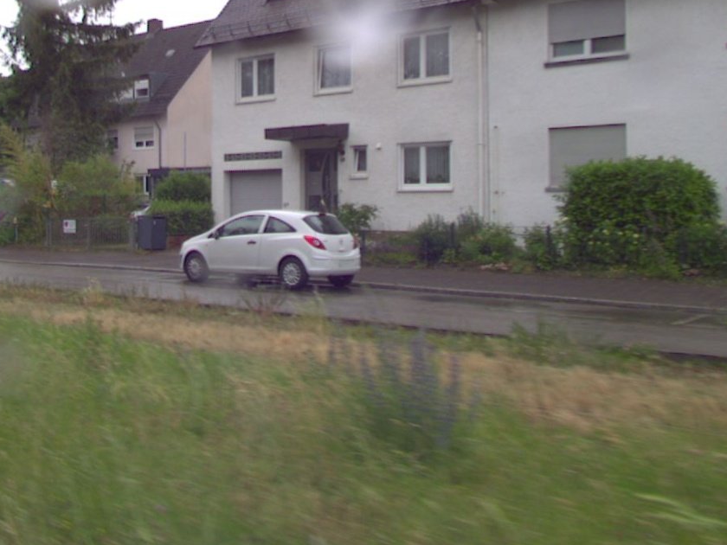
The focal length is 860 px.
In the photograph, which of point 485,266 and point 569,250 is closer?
point 485,266

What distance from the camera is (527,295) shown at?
15.7 m

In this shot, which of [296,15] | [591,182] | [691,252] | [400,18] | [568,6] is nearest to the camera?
[691,252]

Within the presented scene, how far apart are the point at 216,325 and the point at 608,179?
1096 centimetres

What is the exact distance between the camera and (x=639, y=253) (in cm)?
1778

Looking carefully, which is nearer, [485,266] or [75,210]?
[485,266]

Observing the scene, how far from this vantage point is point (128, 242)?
2996 cm

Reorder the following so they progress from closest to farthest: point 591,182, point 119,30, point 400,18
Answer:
1. point 591,182
2. point 400,18
3. point 119,30

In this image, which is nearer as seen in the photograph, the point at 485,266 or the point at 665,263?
the point at 665,263

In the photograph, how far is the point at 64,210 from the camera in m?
28.4

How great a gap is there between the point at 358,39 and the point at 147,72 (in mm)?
35980

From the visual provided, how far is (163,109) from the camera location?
51571 mm

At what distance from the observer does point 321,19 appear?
24266 millimetres

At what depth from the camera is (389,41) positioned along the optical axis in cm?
2337

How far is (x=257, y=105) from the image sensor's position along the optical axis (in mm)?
25984

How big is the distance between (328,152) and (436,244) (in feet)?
20.0

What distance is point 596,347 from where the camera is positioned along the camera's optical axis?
8.81 metres

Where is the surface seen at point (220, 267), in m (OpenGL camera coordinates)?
(-2.84, 0.07, -16.96)

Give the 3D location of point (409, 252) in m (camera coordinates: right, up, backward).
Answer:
(1.01, 0.47, -20.45)

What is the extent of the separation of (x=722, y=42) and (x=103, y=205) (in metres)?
20.0

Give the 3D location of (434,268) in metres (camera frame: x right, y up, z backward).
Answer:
(1.54, 0.11, -19.95)

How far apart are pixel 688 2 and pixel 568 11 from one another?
2619mm

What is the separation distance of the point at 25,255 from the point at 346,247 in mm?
14151
